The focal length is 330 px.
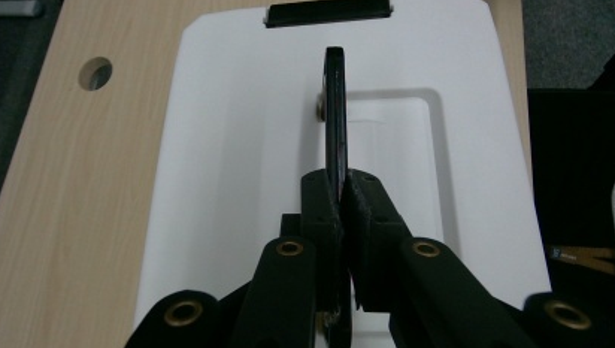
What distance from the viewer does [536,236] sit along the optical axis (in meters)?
0.165

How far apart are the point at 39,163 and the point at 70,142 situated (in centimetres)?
4.8

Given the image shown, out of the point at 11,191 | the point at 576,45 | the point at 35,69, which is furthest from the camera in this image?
the point at 35,69

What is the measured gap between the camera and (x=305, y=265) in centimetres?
6.8

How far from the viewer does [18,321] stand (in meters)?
0.364

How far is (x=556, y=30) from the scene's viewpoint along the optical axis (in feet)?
3.234

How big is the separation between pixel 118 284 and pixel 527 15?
127.3 cm

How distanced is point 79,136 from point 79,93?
0.205ft

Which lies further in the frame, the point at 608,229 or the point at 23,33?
the point at 23,33

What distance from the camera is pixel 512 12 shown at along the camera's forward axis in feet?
1.182

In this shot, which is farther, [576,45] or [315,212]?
[576,45]

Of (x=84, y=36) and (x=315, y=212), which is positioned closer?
(x=315, y=212)

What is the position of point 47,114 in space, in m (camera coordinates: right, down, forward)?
(-0.345, -0.079, 0.428)

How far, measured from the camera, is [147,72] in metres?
0.418

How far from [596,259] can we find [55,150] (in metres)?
0.667

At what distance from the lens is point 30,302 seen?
1.205ft

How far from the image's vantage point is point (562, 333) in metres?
0.053

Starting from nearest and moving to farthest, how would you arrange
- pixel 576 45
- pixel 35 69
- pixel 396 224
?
pixel 396 224 < pixel 576 45 < pixel 35 69

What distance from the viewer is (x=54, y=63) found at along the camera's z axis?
44.7cm

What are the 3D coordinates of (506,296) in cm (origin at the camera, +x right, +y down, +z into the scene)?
(9.8, 6.0, 15.7)

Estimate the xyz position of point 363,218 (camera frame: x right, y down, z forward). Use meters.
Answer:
(0.015, 0.012, 0.085)

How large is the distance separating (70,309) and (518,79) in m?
0.548

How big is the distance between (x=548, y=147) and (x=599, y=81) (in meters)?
0.217
